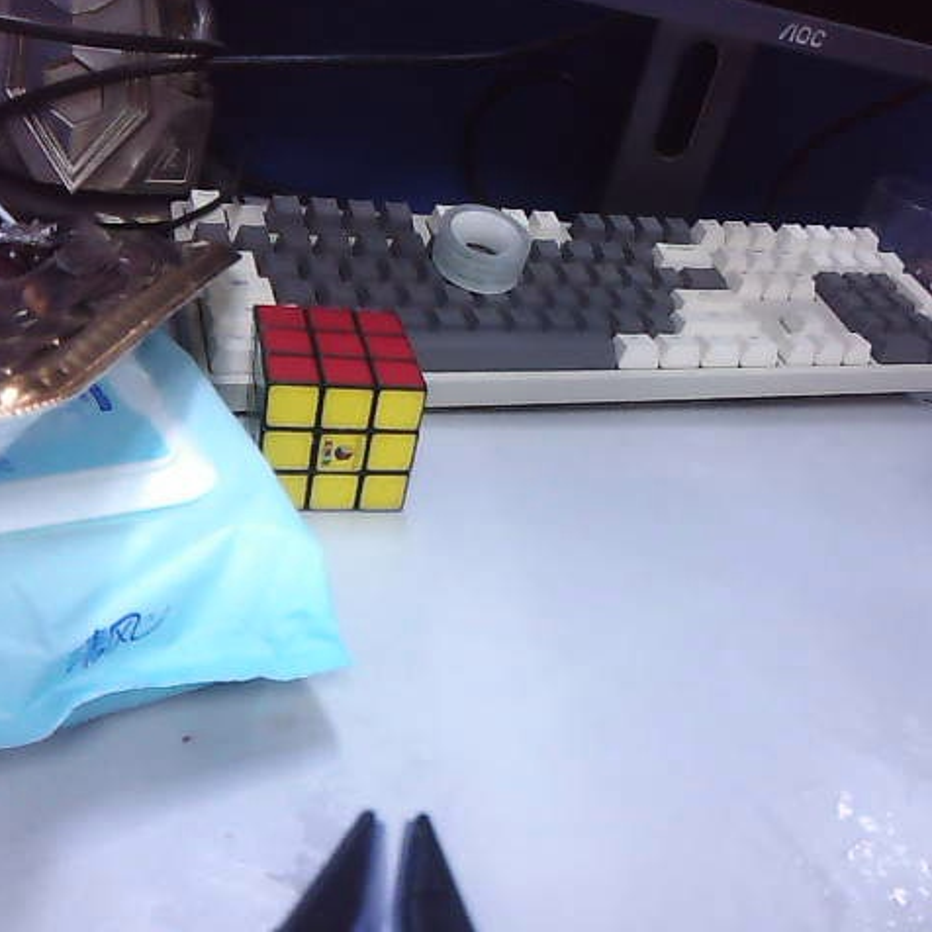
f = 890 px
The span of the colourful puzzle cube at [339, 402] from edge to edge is 55 millimeters.
